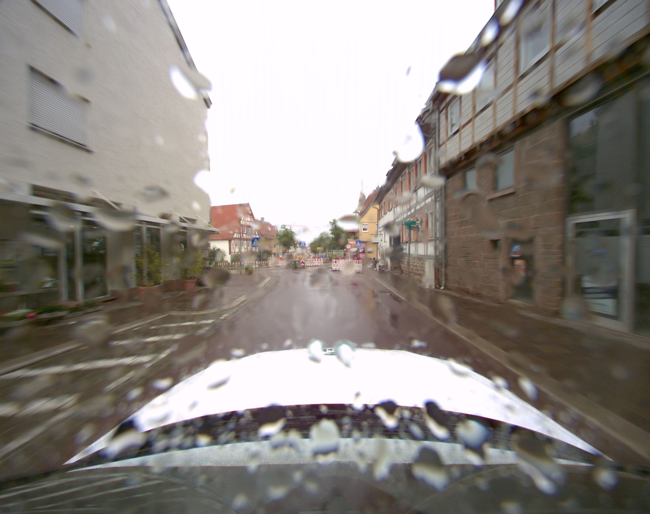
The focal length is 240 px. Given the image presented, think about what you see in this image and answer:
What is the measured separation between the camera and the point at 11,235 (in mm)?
4995

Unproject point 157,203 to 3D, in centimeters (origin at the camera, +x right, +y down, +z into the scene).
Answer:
(-644, -193, 909)

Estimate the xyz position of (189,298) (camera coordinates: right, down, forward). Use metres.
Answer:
(-4.75, 1.45, 8.27)

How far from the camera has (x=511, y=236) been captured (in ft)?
21.3

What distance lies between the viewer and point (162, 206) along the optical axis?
9411mm

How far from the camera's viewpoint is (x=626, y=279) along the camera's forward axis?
420 centimetres

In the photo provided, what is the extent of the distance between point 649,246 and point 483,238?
12.3ft

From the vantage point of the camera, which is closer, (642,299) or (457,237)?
(642,299)

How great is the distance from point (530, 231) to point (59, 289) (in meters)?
10.8

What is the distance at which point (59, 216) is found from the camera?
625 cm

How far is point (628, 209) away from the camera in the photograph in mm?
4167

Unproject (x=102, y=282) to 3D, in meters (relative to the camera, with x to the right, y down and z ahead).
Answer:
(-7.18, 0.83, 7.71)

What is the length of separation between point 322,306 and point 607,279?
20.1 ft

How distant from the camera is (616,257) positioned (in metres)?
4.37

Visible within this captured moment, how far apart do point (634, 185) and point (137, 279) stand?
41.3ft

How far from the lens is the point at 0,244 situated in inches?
190

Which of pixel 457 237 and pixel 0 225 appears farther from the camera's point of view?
pixel 457 237

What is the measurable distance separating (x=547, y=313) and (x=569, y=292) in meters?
0.64

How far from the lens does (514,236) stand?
6.40 m

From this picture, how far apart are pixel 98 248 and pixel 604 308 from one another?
47.3 feet

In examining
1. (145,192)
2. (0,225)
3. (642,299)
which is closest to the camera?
(642,299)

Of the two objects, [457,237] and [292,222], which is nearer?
[457,237]

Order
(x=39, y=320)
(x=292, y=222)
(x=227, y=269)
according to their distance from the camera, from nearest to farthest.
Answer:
(x=39, y=320)
(x=292, y=222)
(x=227, y=269)
